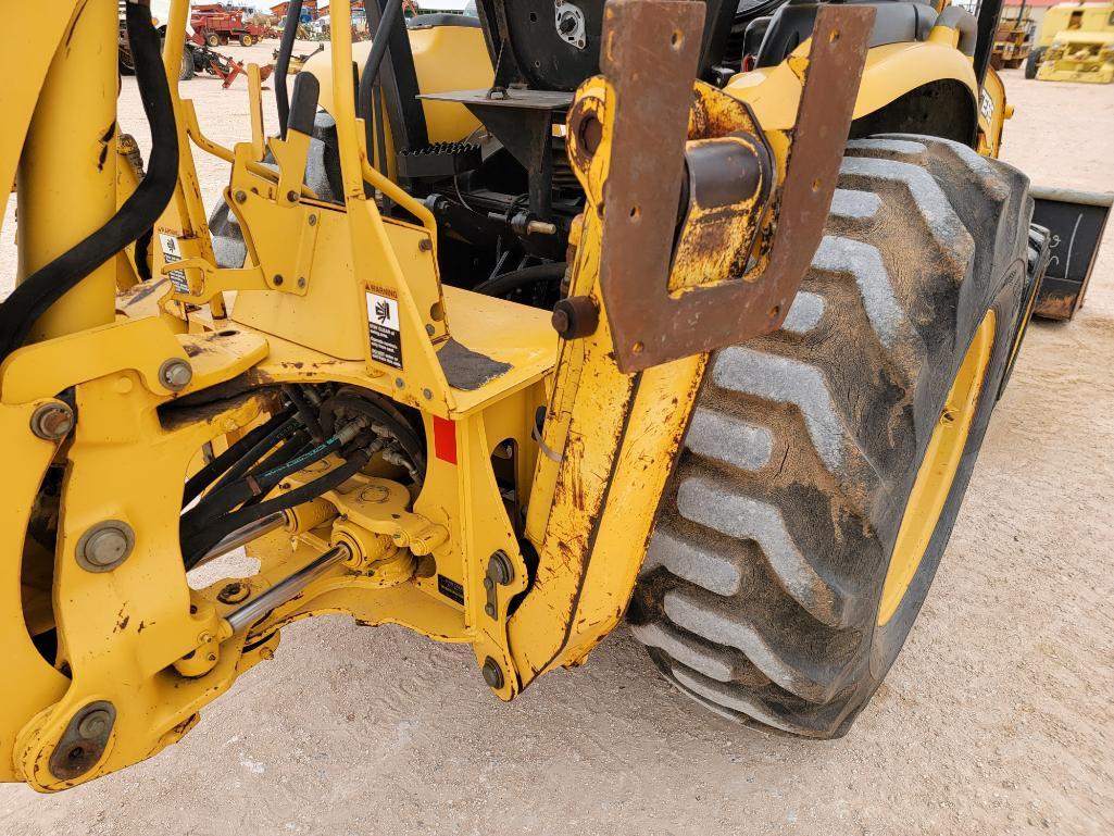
Measured end to end, the yellow wheel rim is approximately 0.70 m.
